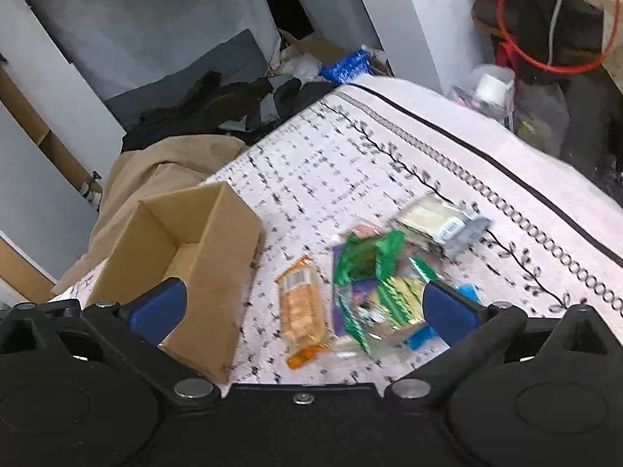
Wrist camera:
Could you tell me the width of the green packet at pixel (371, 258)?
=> Around 3.3 cm across.
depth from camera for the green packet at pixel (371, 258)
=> Depth: 28.3 cm.
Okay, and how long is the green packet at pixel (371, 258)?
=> It's about 4.9 cm long.
